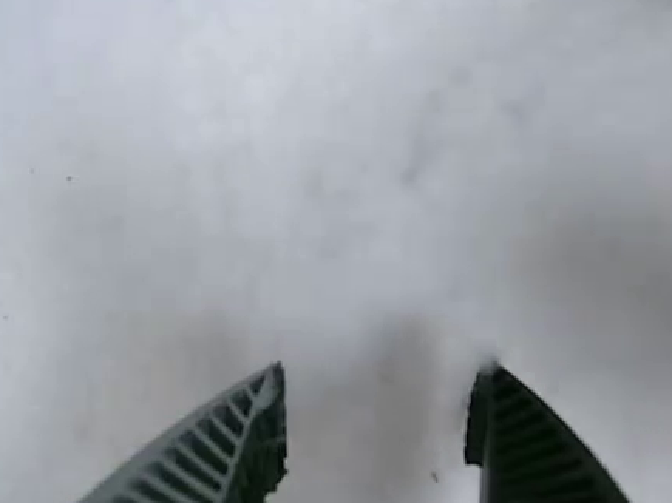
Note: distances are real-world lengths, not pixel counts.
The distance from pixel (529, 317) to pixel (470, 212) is 25 millimeters.
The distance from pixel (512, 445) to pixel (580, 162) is 68 millimeters.
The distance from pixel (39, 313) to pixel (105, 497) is 93 millimeters.
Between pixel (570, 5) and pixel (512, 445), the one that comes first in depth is pixel (512, 445).
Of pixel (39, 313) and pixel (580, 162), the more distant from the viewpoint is pixel (39, 313).
